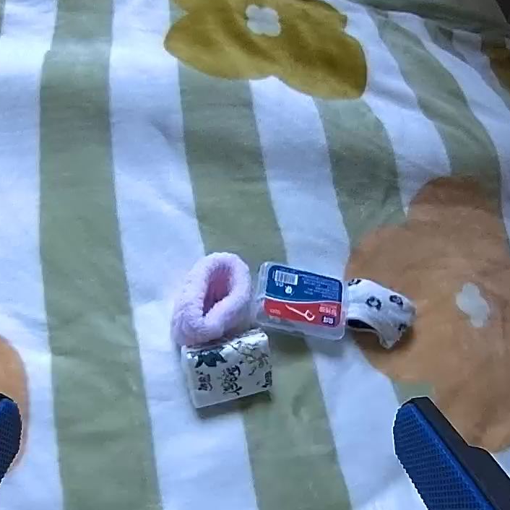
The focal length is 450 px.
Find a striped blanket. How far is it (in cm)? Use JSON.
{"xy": [93, 177], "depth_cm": 39.0}
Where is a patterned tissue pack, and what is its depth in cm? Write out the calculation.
Position in the image: (226, 369)
Edge pixels: (187, 381), (270, 359)
Size in the image = √((270 − 187)² + (381 − 359)²) = 86 px
True size ≈ 6.3 cm
Depth = focal length × true size / size in the image = 450 × 6.3 / 86 = 33.0 cm
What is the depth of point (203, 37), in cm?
45.6
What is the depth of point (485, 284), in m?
0.398
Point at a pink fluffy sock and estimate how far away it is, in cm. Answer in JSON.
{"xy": [210, 295], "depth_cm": 32.8}
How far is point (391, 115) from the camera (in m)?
0.432
